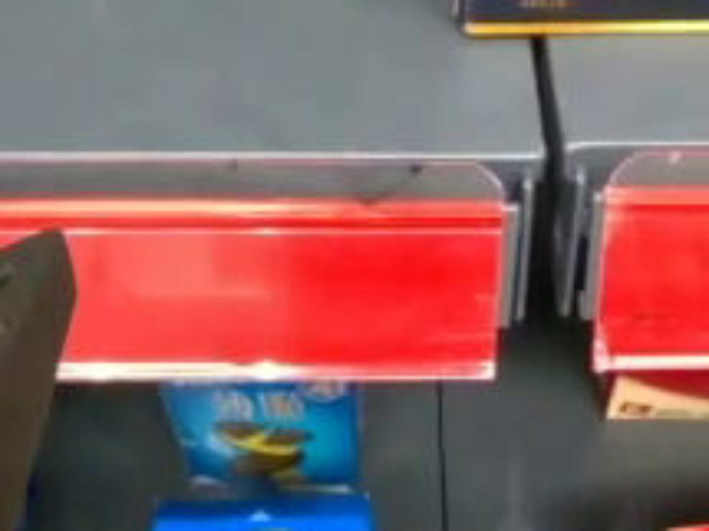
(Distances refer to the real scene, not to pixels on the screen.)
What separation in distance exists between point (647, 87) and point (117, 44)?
114 mm

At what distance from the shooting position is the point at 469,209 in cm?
20.8

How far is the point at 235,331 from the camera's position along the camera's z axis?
0.738ft

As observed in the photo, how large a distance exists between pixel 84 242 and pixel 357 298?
5.5 cm

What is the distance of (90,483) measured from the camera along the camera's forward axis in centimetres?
63.5

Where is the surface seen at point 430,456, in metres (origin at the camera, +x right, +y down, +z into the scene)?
(0.045, 0.114, 0.640)

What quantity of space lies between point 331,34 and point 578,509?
0.446 m

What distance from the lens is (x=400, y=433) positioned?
0.649m

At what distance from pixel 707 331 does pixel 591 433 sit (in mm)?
438

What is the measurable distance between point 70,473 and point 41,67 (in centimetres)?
44.5

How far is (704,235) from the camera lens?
0.209 m

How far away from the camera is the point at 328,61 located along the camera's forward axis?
23.4cm

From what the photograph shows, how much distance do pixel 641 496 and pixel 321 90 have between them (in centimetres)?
46.2

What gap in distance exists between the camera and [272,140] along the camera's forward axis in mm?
220

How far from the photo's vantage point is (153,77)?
0.233 metres

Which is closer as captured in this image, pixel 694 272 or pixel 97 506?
pixel 694 272

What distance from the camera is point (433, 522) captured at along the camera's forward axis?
2.026ft

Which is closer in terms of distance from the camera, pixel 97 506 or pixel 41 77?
pixel 41 77

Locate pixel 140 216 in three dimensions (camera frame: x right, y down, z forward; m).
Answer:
(-0.042, -0.010, 0.213)

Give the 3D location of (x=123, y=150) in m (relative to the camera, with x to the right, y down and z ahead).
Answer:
(-0.046, -0.023, 0.220)
